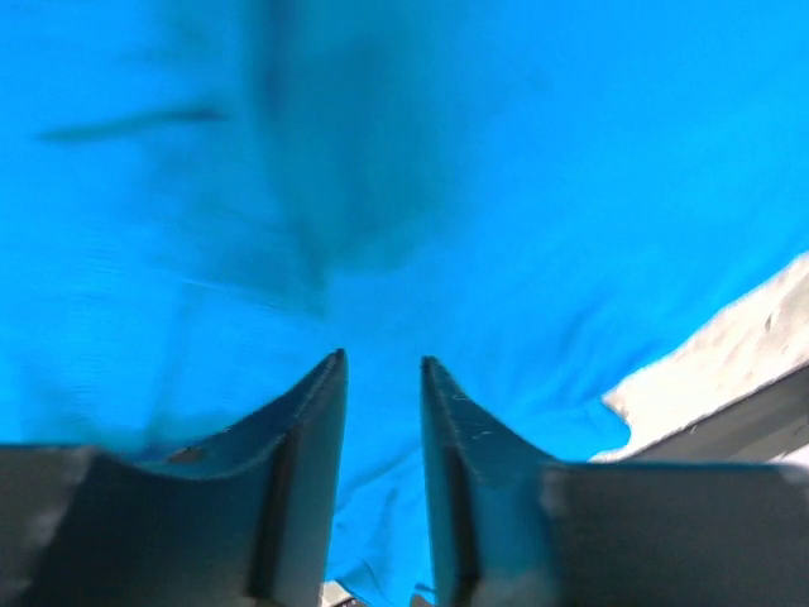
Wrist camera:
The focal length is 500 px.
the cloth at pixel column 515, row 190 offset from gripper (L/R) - 0.045 metres right
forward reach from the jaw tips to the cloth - 0.063 metres
